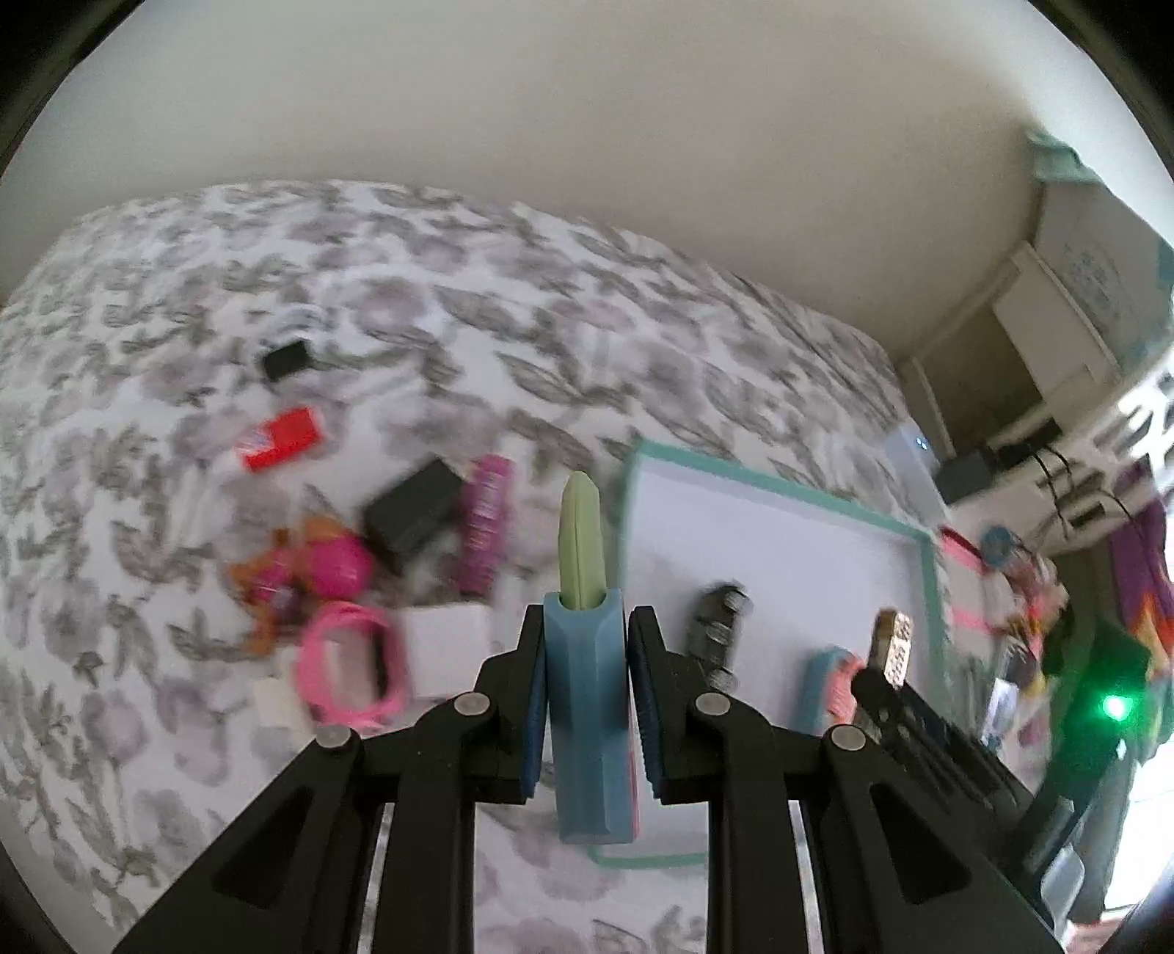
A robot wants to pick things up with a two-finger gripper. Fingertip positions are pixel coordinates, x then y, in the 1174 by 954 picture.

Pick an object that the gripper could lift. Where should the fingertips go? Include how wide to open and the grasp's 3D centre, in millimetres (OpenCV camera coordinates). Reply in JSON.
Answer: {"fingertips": [[249, 491], [310, 402]], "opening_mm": 68, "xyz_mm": [-181, -36, 222]}

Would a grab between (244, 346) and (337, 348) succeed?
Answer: Yes

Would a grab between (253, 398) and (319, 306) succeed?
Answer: Yes

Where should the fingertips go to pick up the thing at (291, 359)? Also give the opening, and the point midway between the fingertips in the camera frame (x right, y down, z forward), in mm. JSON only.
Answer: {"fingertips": [[239, 372], [341, 325]], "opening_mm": 80, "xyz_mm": [-200, -106, 245]}

